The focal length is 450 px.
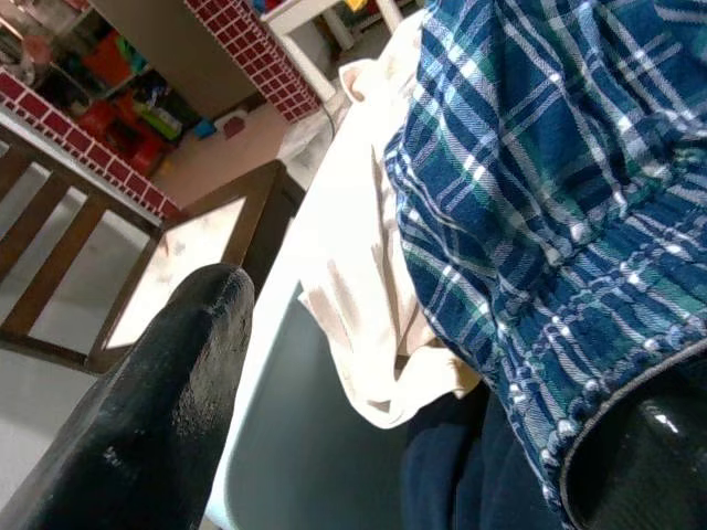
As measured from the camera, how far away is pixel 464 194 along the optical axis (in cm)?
9.6

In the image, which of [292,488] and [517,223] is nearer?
[517,223]

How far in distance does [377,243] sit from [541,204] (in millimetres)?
134

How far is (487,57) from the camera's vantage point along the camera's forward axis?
9.1cm

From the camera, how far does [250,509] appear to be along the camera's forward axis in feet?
0.693

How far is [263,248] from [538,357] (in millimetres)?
739

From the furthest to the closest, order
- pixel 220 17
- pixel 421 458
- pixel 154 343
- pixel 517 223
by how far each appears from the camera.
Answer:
pixel 220 17 > pixel 421 458 > pixel 517 223 > pixel 154 343

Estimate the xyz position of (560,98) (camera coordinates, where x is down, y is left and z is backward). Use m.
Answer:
(-0.033, -0.041, -0.089)

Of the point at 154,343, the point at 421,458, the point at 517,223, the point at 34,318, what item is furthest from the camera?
the point at 34,318

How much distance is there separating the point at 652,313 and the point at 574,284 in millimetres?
16

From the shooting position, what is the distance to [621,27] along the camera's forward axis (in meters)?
0.088

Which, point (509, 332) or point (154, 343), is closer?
point (154, 343)

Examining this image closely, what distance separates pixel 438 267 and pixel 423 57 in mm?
53

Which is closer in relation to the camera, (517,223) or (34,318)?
(517,223)

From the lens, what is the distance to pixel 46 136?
991 mm

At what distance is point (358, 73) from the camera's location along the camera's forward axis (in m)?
0.301

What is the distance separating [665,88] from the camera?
0.087m

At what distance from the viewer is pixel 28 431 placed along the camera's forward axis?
869 mm

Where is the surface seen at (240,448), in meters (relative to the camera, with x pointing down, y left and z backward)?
(0.086, 0.055, -0.212)

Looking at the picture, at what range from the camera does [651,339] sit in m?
0.067

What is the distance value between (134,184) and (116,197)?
62mm

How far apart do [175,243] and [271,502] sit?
31.94 inches

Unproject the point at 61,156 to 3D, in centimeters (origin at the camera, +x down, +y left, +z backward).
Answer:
(-24.9, 66.9, -101.5)
